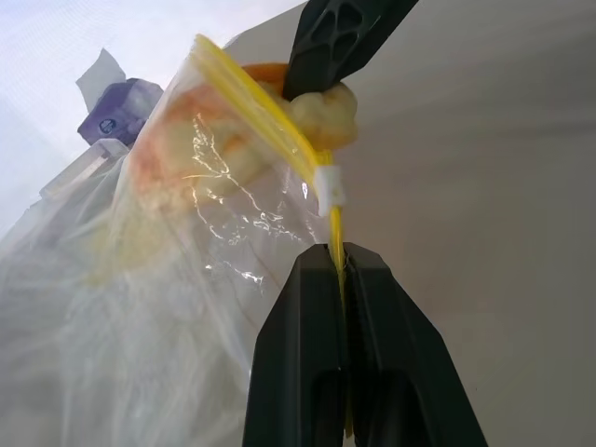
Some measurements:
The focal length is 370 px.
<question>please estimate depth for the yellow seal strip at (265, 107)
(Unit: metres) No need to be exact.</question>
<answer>Close to 0.11 m.</answer>
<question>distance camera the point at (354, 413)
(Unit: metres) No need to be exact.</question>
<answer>The camera is 0.07 m from the point at (354, 413).</answer>
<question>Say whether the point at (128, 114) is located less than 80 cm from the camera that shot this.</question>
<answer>Yes.</answer>
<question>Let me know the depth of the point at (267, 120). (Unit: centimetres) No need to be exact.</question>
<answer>It's roughly 11 cm from the lens.</answer>
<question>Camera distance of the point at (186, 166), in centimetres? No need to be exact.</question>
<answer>14 cm.</answer>
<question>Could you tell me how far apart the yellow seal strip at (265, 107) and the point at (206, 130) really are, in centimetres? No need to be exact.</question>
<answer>Somewhere around 4 cm.</answer>
